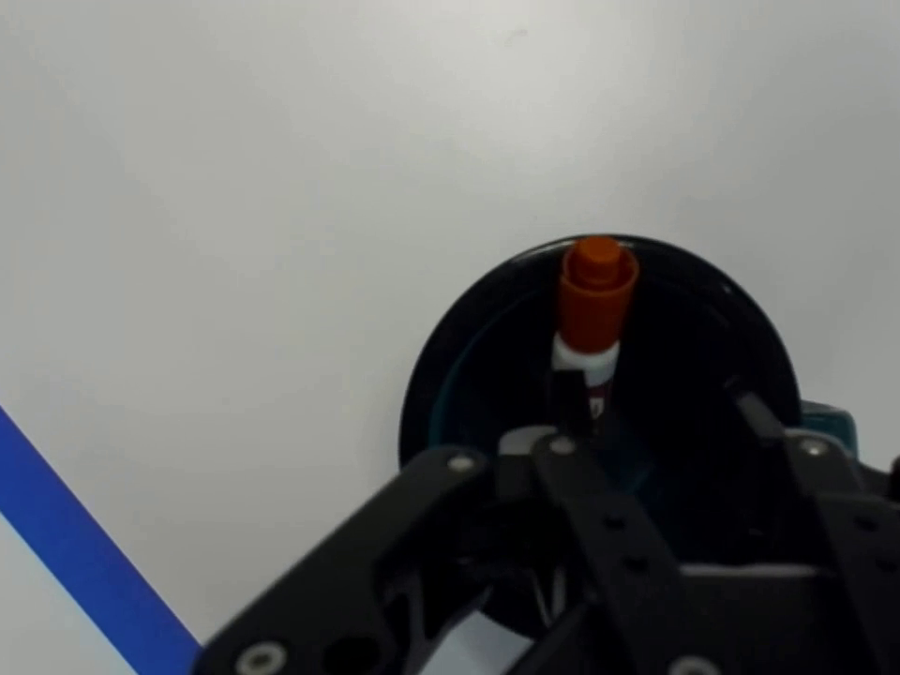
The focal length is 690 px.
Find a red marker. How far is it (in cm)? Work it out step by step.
Location: (600, 270)
Endpoints: (558, 317), (620, 332)
Span in pixels = √((620 - 558)² + (332 - 317)²) = 64 px
Actual span ≈ 1.5 cm
Distance = focal length · actual span / span in pixels = 690 · 1.5 / 64 = 16.2 cm
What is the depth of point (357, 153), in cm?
25.5
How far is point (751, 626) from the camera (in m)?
0.086
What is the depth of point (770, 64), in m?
0.263
